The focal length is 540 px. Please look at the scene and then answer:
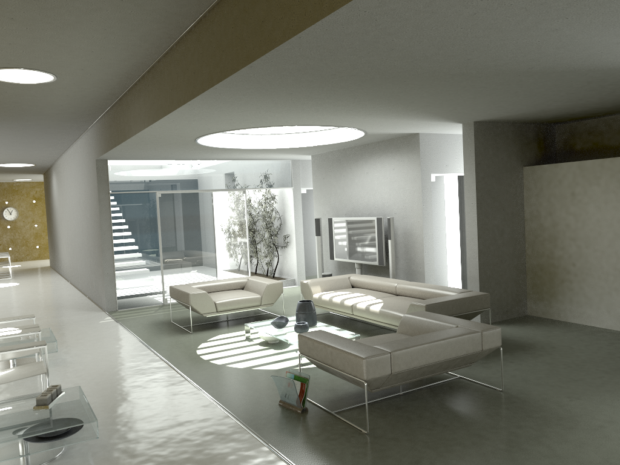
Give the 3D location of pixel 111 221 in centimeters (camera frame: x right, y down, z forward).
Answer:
(-353, -20, 955)

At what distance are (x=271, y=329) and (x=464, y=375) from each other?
97.8 inches

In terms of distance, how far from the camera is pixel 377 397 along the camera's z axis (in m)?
4.70

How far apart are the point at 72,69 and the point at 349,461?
16.0 ft

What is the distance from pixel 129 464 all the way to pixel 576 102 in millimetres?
5655

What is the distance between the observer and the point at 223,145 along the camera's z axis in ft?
28.0

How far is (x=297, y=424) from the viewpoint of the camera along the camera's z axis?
4216 millimetres

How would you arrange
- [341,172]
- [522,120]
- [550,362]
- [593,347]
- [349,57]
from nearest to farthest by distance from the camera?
[349,57]
[550,362]
[593,347]
[522,120]
[341,172]

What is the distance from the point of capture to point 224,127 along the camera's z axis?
21.3 ft

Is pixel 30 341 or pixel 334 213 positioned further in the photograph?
pixel 334 213

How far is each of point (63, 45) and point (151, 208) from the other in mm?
5155

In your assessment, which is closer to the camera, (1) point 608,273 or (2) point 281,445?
(2) point 281,445

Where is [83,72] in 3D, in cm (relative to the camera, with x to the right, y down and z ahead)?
(-251, -177, 596)

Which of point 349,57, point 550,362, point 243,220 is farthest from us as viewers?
point 243,220

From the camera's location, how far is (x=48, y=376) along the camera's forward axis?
449 cm

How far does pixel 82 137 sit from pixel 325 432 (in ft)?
28.3

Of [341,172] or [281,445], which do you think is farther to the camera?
[341,172]

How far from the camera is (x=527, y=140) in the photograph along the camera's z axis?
7579 mm

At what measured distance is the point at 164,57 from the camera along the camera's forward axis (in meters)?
5.43

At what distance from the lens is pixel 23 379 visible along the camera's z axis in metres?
5.74

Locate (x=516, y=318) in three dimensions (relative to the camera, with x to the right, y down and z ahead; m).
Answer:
(2.87, 1.20, 7.44)

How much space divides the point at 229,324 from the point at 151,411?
11.1 feet

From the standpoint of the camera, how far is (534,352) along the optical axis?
228 inches
